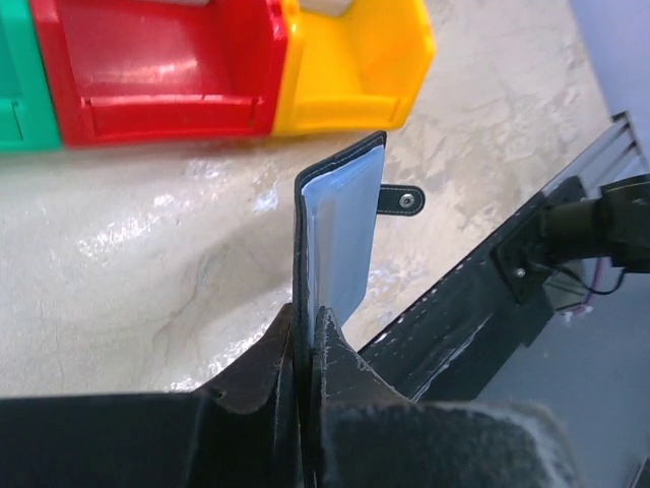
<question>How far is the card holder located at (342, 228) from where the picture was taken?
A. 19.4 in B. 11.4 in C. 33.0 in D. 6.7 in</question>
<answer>D</answer>
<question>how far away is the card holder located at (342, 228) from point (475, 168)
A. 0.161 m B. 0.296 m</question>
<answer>B</answer>
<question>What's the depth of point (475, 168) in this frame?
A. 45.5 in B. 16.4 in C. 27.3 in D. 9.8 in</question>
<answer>B</answer>
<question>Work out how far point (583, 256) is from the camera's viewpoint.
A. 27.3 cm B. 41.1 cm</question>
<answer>B</answer>
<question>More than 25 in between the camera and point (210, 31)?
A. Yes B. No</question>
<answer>B</answer>
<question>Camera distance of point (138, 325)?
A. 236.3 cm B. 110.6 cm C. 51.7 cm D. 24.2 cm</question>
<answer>D</answer>
